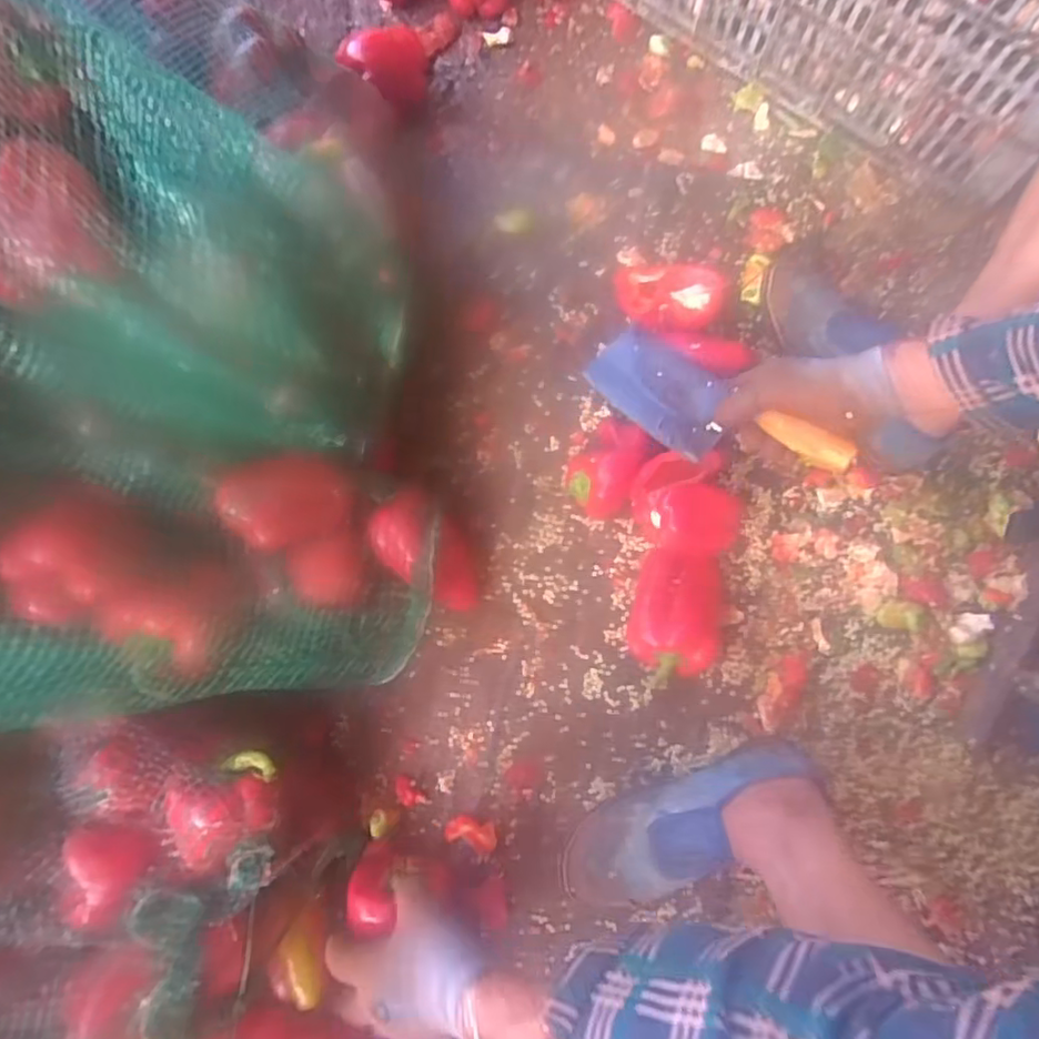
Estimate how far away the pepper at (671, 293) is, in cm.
69.0
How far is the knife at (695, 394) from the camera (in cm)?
63.1
